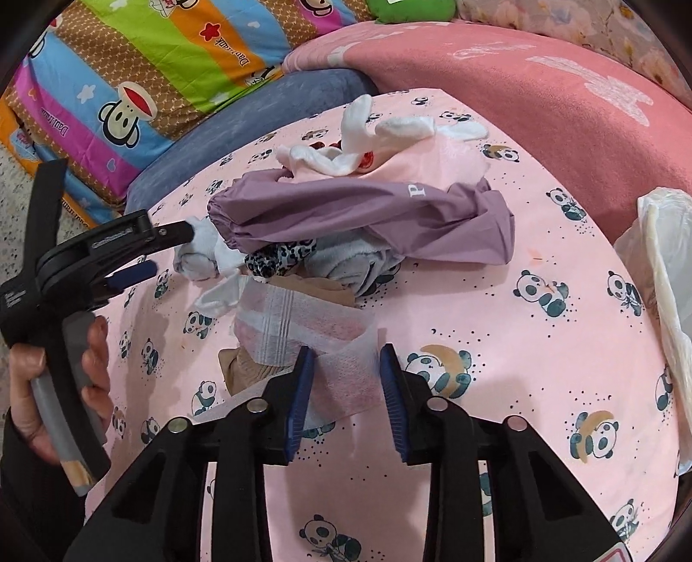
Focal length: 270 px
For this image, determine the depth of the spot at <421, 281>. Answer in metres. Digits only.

0.15

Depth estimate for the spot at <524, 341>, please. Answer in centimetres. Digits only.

12

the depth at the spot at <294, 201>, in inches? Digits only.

4

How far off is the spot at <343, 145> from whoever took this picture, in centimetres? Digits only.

12

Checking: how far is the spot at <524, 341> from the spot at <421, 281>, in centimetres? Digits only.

7

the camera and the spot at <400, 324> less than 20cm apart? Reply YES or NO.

YES

